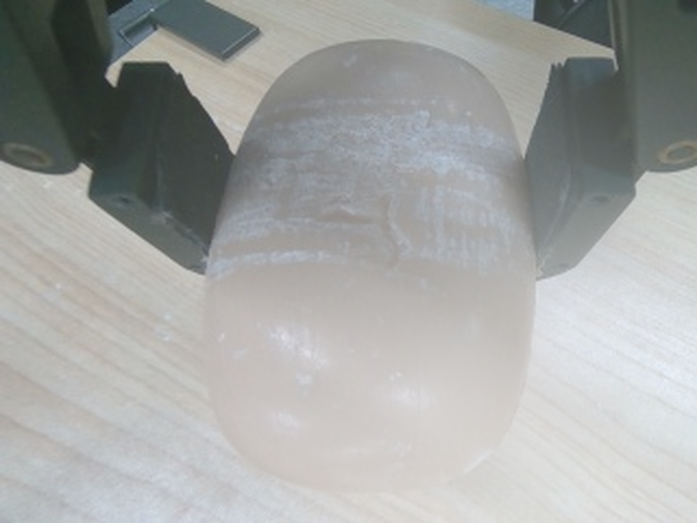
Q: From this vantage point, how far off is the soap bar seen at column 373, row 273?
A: 2.7 in.
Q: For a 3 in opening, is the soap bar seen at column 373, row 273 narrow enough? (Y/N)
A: Y.
